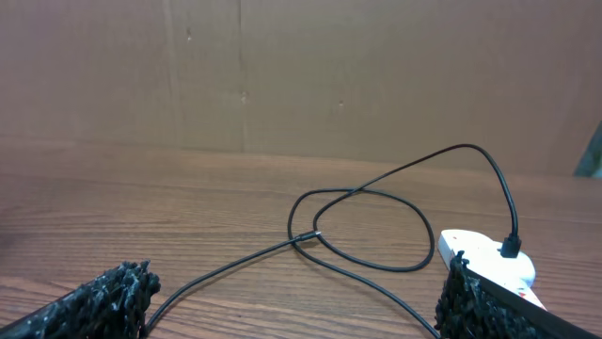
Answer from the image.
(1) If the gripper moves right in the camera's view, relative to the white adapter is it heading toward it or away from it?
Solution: Toward it.
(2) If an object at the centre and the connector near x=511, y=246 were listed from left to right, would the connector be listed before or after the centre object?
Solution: After.
